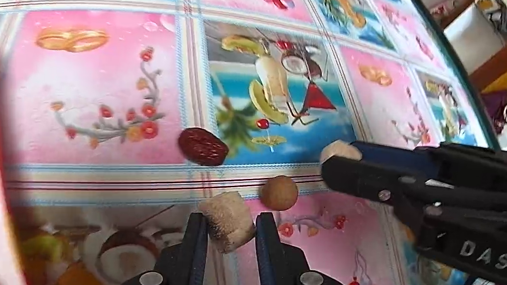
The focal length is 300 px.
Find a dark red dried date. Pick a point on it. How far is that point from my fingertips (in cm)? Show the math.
Where the fingertips would meet: pixel (229, 222), depth ≈ 13.1 cm
Dark red dried date: pixel (200, 146), depth ≈ 17.0 cm
Forward = object depth − fingertip depth = 17.0 − 13.1 = 3.9 cm
Right of the fingertips ≈ -1.7 cm
Down from the fingertips ≈ -3.3 cm
Straight-line distance = √(forward² + right² + down²) = √(3.9² + (-1.7)² + (-3.3)²) = 5.4 cm
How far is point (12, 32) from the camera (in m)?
0.17
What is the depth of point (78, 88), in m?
0.17
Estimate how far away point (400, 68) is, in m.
0.33
